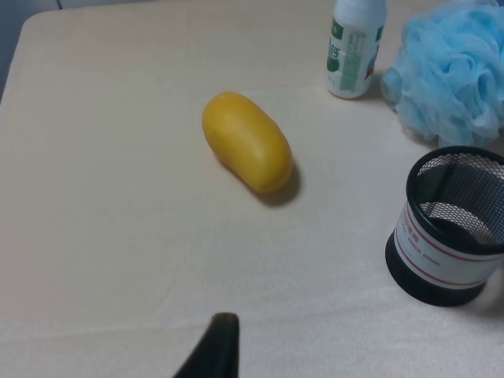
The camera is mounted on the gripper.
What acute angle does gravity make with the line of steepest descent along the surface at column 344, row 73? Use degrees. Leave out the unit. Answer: 3
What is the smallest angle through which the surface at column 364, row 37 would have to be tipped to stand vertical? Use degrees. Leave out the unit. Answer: 1
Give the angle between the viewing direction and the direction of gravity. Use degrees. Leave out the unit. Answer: 36
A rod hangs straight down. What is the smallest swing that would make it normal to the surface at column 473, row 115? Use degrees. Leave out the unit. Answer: 52
